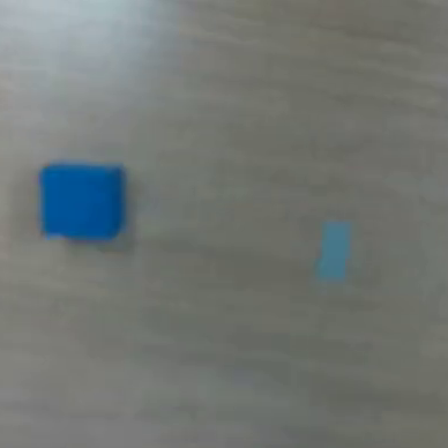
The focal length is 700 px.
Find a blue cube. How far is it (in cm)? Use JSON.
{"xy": [83, 200], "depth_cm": 25.0}
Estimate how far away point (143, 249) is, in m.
0.28
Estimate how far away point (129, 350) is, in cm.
29.3
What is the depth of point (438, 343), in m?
0.29
